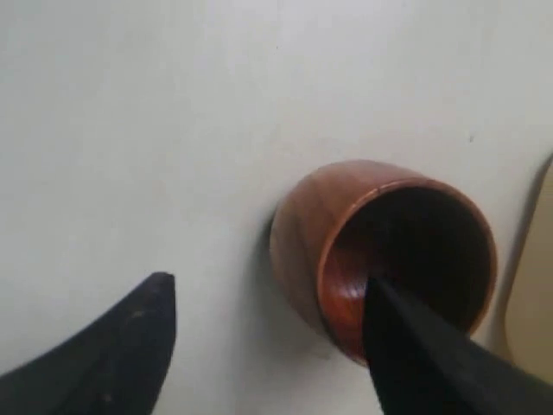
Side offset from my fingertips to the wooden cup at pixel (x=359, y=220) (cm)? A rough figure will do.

right 4 centimeters

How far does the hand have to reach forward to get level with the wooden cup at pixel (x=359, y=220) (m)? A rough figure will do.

0.08 meters

